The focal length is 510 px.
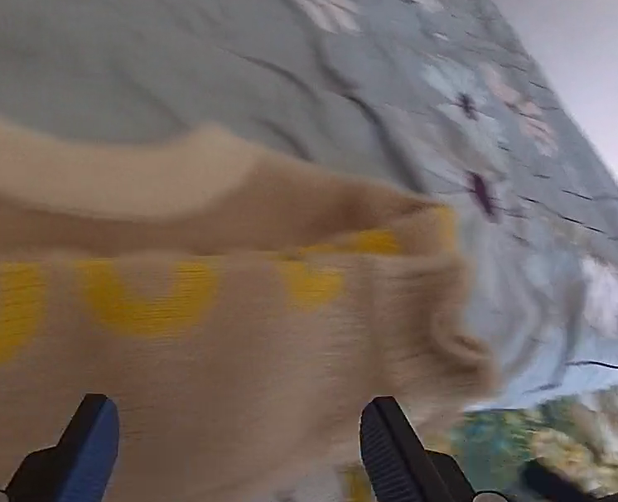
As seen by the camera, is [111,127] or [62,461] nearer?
[62,461]

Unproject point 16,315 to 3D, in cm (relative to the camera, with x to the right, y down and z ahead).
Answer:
(-8.4, 1.9, 13.0)

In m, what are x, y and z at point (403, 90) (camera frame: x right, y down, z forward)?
(0.092, -0.149, 0.457)

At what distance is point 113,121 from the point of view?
248 mm

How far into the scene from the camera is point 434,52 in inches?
22.26

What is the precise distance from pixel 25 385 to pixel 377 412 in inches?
3.97

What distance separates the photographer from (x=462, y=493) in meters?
0.08

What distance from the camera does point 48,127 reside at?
0.22 m

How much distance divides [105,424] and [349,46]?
41.6 cm

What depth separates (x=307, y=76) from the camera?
375 mm

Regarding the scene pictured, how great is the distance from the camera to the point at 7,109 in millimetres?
212

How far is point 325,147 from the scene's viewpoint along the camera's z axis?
1.121ft

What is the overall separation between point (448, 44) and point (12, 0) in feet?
1.76

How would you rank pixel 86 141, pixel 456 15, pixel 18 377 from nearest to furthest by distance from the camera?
1. pixel 18 377
2. pixel 86 141
3. pixel 456 15

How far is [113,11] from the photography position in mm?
292

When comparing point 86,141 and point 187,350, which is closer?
point 187,350

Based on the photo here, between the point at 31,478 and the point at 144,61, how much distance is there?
0.27 m
